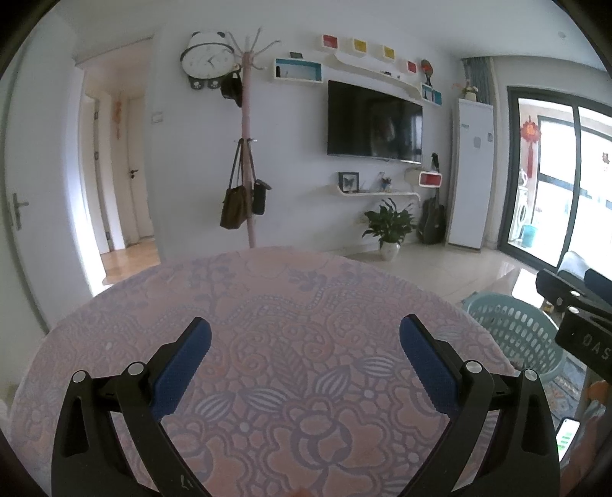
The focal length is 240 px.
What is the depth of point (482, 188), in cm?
196.1
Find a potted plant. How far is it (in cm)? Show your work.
Location: (389, 225)
Endpoints: (371, 210), (402, 242)
Size in the image = sqrt((402 - 371)^2 + (242 - 210)^2) = 45 px
Actual size ≈ 39.0 cm
Depth = focal length * actual size / size in the image = 240 * 39.0 / 45 = 208.0 cm
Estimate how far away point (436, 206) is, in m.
2.299
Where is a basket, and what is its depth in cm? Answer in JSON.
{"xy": [487, 307], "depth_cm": 40.2}
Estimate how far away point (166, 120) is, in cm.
119.6
